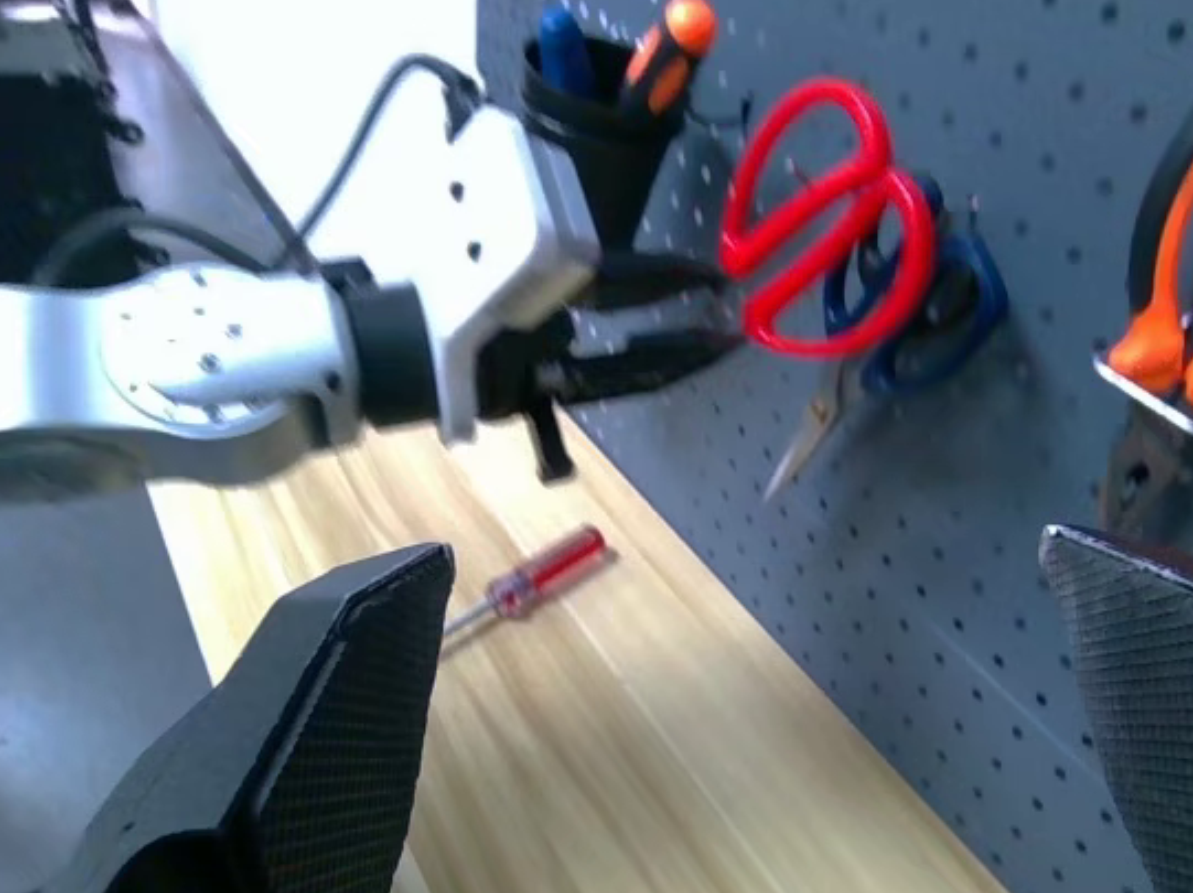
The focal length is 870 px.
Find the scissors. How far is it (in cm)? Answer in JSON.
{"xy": [867, 181], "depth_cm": 28.6}
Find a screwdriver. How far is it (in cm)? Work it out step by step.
Position in the image: (675, 42)
Opposite edges: (642, 43), (692, 72)
Apparent size = sqrt((692 - 642)^2 + (72 - 43)^2) = 58 px
True size ≈ 2.4 cm
Distance = focal length * true size / apparent size = 870 * 2.4 / 58 = 36.0 cm
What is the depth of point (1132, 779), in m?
0.086
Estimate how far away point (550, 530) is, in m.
0.586
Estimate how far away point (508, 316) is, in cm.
27.7
